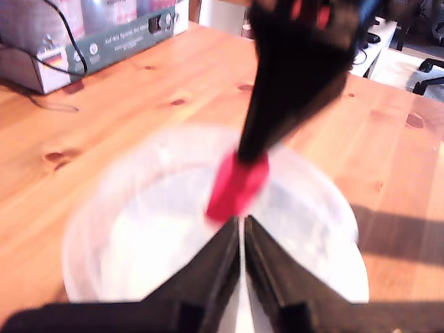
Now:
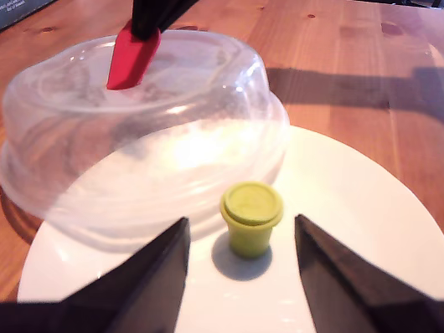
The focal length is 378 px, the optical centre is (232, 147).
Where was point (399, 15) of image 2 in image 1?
[428, 109]
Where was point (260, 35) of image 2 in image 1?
hidden
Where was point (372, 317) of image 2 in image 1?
on the gripper
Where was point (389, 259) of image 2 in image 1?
hidden
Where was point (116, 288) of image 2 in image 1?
on the gripper
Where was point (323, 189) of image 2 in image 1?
[303, 235]
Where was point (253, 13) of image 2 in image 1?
hidden
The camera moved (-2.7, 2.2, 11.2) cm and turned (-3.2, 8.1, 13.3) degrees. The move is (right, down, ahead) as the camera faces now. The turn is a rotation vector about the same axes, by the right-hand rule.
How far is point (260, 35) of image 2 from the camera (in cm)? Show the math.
In image 1: hidden, so can't triangulate
Depth ~ 42.5 cm
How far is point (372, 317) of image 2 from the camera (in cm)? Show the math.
In image 1: it moves with the camera, so can't triangulate
Depth ~ 7.4 cm
